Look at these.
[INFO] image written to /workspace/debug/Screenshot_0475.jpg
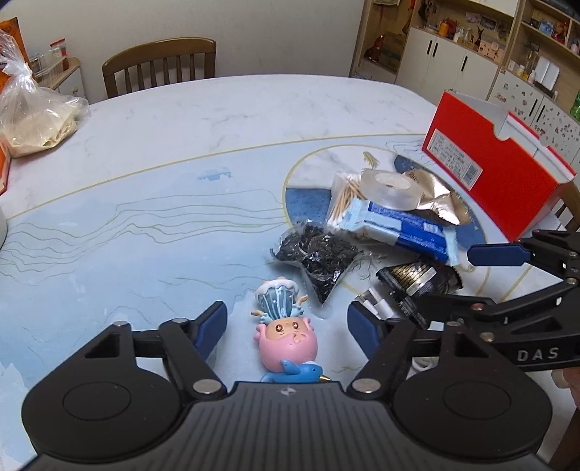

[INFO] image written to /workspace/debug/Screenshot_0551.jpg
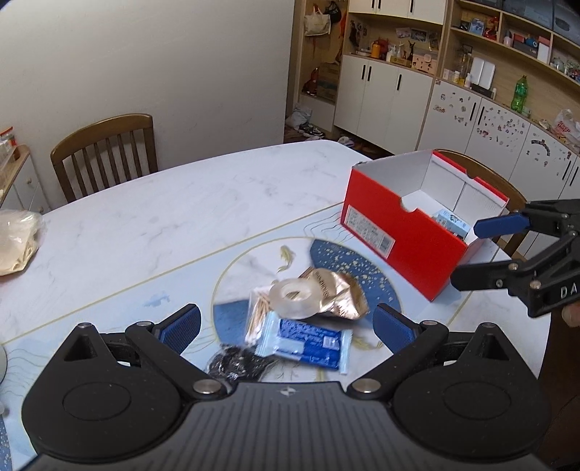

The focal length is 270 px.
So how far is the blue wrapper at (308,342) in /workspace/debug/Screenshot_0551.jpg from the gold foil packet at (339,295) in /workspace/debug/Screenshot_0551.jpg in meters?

Looks like 0.064m.

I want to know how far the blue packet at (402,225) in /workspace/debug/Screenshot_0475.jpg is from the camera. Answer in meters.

Roughly 0.205m from the viewpoint.

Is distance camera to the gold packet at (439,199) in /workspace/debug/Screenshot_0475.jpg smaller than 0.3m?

Yep.

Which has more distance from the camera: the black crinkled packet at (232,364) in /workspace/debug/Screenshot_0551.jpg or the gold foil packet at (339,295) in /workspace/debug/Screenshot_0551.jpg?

I'd go with the gold foil packet.

